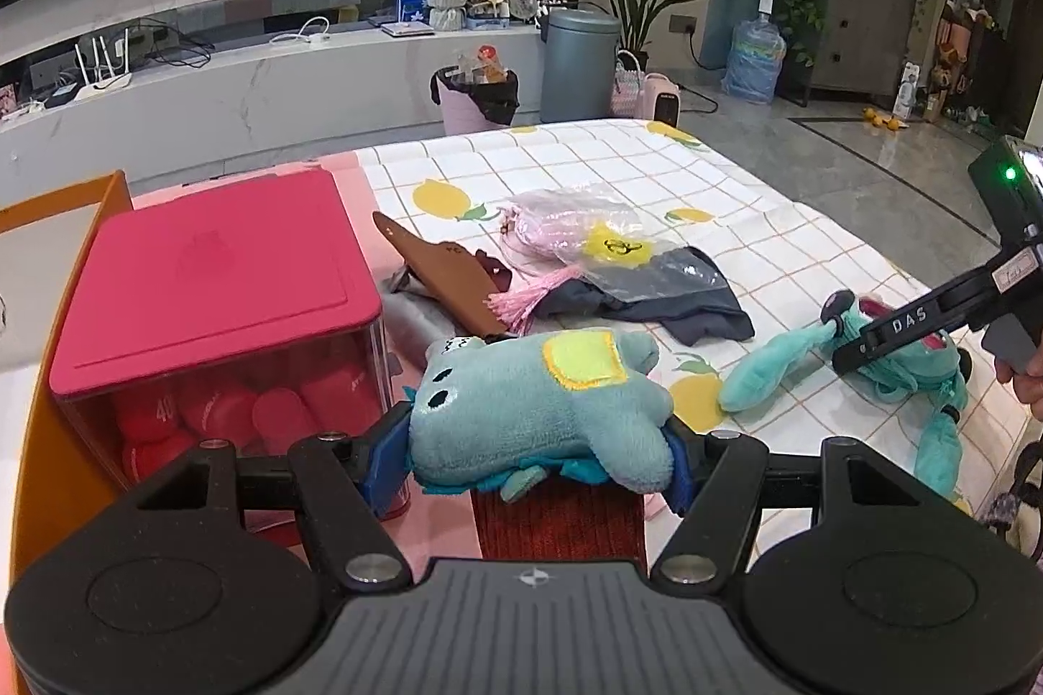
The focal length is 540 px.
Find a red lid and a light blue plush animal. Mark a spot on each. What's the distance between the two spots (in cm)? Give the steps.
Red lid: pixel (207, 264), depth ≈ 16.4 cm
Light blue plush animal: pixel (530, 401), depth ≈ 11.9 cm
Offset across the image ≈ 11.8 cm
Depth offset = 16.4 - 11.9 = 4.5 cm
Distance = sqrt(offset across the image^2 + depth offset^2) = sqrt(11.8^2 + 4.5^2) = 12.6 cm
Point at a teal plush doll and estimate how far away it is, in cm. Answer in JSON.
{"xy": [768, 372], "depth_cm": 27.2}
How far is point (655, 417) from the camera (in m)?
0.112
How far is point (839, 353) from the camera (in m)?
0.295
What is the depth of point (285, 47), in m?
1.405
